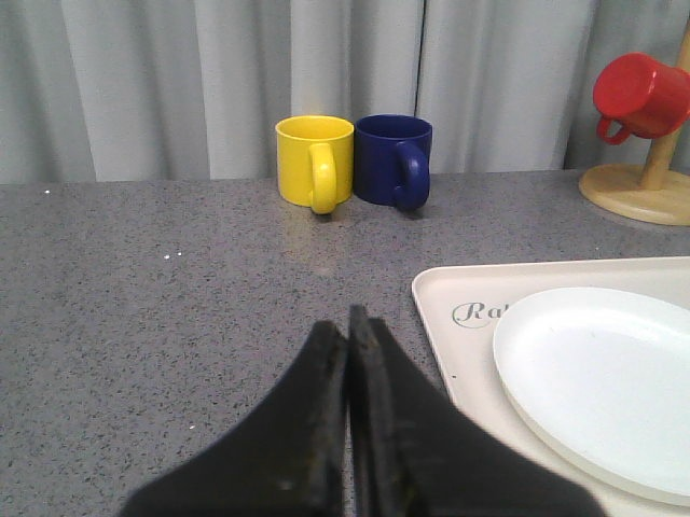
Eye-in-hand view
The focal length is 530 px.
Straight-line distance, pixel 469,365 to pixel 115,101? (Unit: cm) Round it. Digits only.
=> 49
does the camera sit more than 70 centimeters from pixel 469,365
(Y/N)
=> N.
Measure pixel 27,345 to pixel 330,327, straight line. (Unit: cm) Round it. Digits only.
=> 37
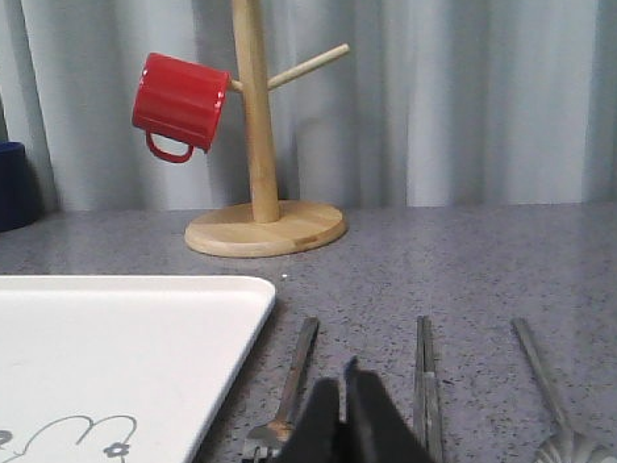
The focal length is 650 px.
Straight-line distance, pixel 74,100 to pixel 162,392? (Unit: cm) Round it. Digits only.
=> 45
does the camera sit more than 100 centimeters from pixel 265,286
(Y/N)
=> N.
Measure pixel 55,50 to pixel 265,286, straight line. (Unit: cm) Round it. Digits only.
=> 40
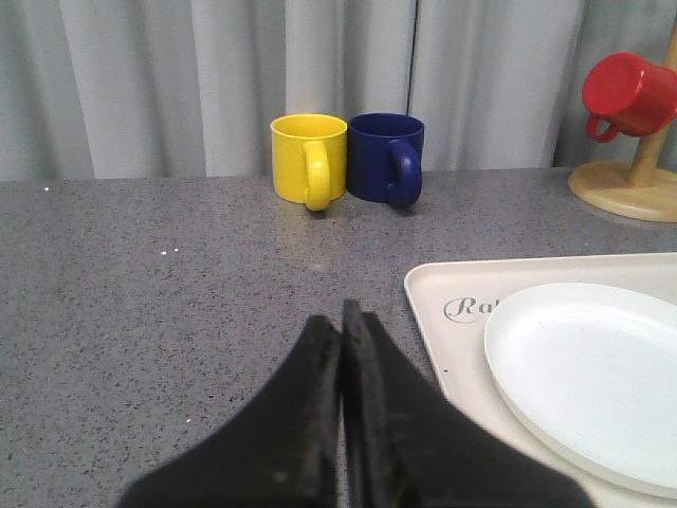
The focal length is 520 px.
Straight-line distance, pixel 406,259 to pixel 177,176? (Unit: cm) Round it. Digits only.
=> 35
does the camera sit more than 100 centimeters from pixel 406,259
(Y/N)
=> N.
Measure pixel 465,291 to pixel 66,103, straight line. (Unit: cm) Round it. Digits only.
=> 52
